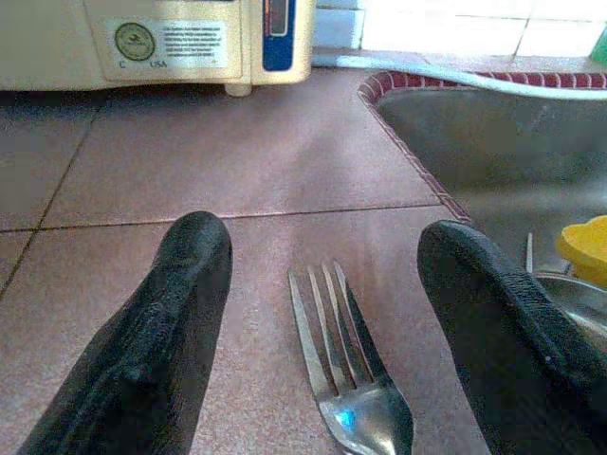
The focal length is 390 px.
Work out how far the fork located at column 346, row 389 is from the camera's viewpoint.
a) 0.116 m
b) 0.063 m
-> a)
Which of these is closer to the viewer: the surface at column 73, row 15 or the surface at column 186, row 318?
a) the surface at column 73, row 15
b) the surface at column 186, row 318
-> b)
Quick check: how far is the surface at column 255, row 123 from the fork located at column 346, row 389?
a) 0.104 m
b) 0.178 m
c) 0.306 m
d) 0.060 m
-> b)
The surface at column 62, row 236 is how far from the camera?
a) 0.375 m
b) 0.152 m
c) 0.239 m
d) 0.097 m
-> b)
Depth ordering question: the surface at column 505, row 79 in front of the surface at column 533, row 349 relative to the camera?
a) Yes
b) No
-> b)
Find the distance between the surface at column 505, row 79 and the surface at column 73, row 15.
a) 0.367 m
b) 0.248 m
-> a)
Depth to the surface at column 282, row 62, please.
a) 0.492 m
b) 0.234 m
-> b)
